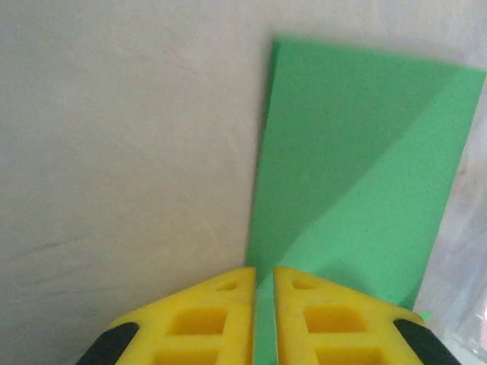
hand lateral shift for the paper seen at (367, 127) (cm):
3 right
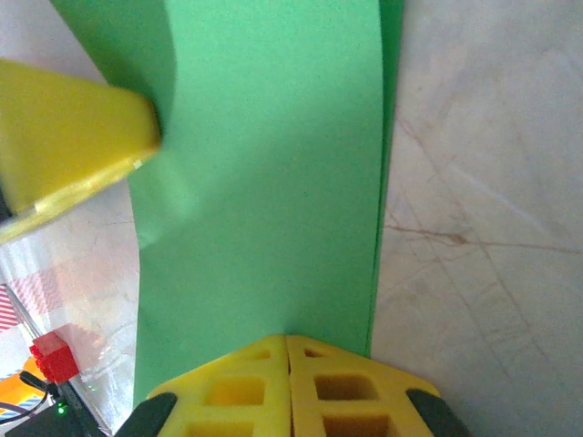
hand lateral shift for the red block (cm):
20 left
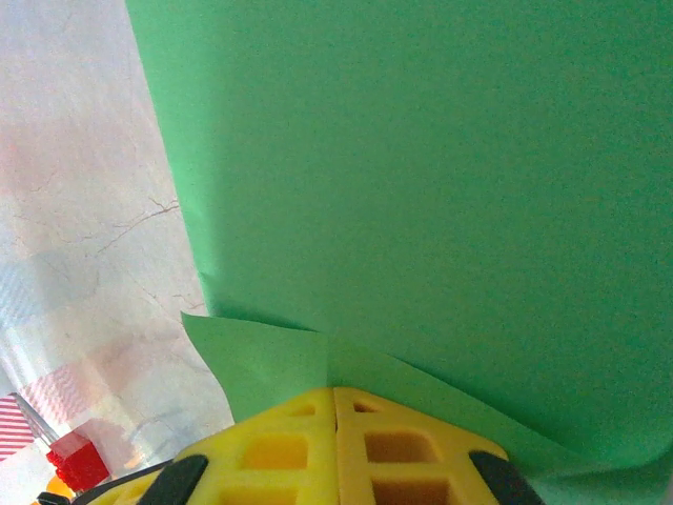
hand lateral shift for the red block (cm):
19 left
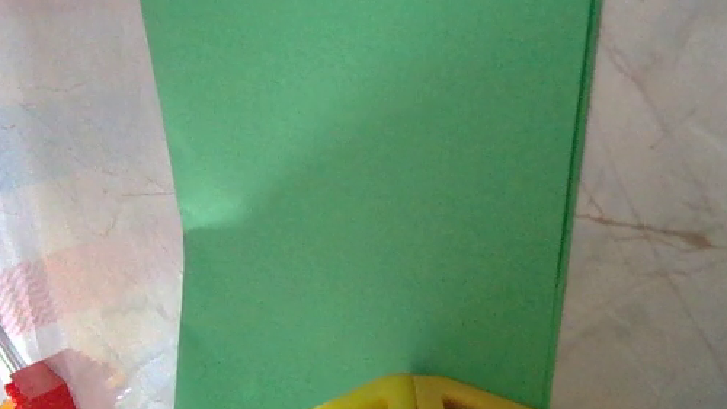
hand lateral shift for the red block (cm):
21 left
